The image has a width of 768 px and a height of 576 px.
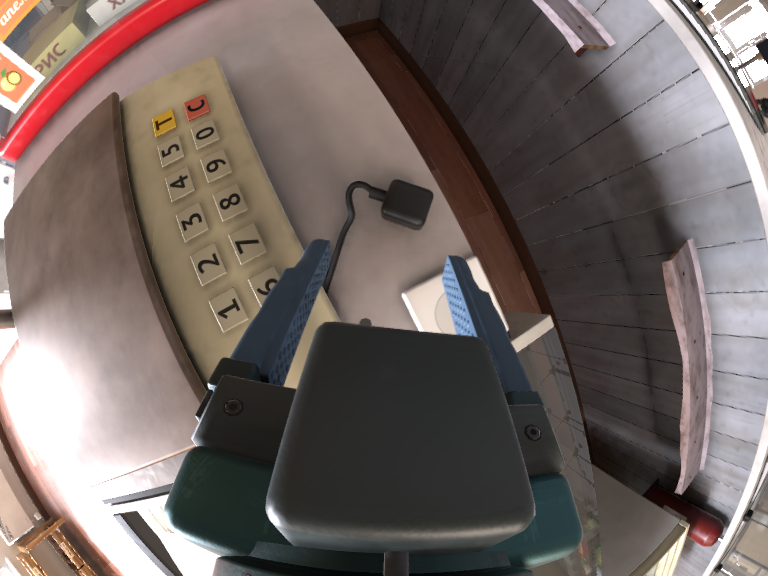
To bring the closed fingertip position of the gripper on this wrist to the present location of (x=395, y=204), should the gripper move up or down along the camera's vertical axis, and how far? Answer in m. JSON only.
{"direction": "up", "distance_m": 0.054}

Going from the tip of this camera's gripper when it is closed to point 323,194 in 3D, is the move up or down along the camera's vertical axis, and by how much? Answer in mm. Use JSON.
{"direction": "up", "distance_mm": 76}

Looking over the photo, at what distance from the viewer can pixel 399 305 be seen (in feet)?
0.922

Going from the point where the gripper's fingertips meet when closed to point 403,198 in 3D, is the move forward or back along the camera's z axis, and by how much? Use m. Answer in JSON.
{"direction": "forward", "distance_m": 0.073}

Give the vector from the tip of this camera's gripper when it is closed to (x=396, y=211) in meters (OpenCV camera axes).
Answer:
(0.008, -0.048, 0.073)

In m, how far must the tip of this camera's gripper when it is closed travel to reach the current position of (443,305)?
0.122

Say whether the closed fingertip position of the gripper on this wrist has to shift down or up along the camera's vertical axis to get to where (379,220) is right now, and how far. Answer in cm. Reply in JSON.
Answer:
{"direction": "up", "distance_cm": 4.9}

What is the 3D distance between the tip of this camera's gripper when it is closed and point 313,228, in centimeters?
13.4

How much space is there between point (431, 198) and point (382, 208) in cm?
4.3

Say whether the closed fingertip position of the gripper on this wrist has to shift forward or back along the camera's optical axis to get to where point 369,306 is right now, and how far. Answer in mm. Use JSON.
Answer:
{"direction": "forward", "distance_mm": 110}

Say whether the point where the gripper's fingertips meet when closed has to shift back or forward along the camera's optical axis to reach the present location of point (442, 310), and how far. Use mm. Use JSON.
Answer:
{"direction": "forward", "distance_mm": 105}

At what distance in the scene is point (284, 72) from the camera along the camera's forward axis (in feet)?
0.901

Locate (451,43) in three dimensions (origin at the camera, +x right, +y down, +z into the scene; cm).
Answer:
(27.3, -98.9, 89.1)

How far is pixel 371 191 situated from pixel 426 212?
5.1cm

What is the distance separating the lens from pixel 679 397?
589 mm

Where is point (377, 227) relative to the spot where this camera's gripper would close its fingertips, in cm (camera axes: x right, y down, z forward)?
(-0.8, -4.2, 11.3)

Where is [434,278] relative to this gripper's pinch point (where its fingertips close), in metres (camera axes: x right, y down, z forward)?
(0.045, 0.007, 0.105)

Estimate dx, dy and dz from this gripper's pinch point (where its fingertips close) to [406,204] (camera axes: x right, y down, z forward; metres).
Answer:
(0.017, -0.054, 0.073)

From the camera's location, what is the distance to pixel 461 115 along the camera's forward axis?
1.148m

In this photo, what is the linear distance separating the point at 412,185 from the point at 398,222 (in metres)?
0.035
